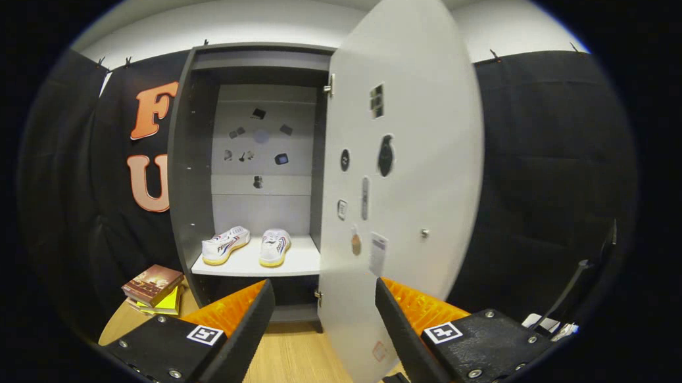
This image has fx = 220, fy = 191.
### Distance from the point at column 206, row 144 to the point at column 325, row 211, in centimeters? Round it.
46 centimeters

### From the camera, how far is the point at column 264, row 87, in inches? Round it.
26 inches

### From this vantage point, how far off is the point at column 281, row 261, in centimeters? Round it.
51 centimeters

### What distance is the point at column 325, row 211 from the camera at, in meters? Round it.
0.46 meters

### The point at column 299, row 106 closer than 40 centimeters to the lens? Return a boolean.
false

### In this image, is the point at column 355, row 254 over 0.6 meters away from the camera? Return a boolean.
false

